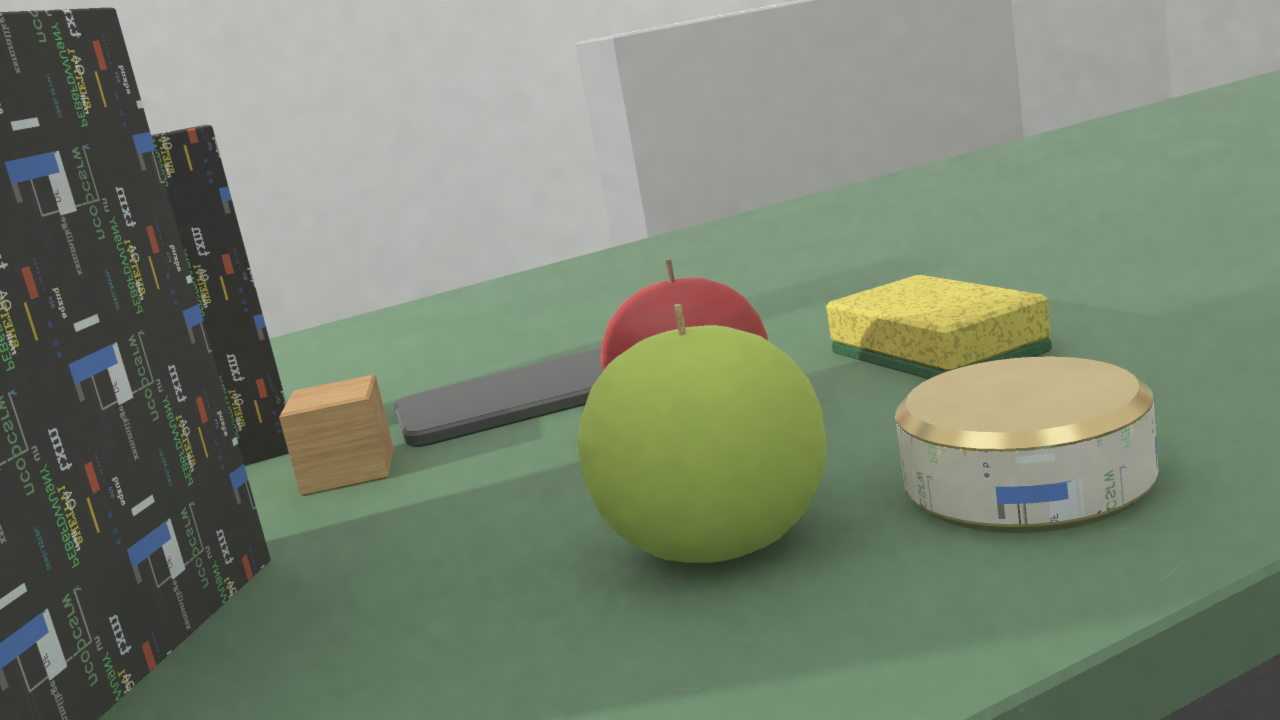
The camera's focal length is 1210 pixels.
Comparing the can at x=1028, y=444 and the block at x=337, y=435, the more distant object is the block.
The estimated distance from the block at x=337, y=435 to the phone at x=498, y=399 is 3.9 inches.
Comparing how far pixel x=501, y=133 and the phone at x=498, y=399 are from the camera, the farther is pixel x=501, y=133.
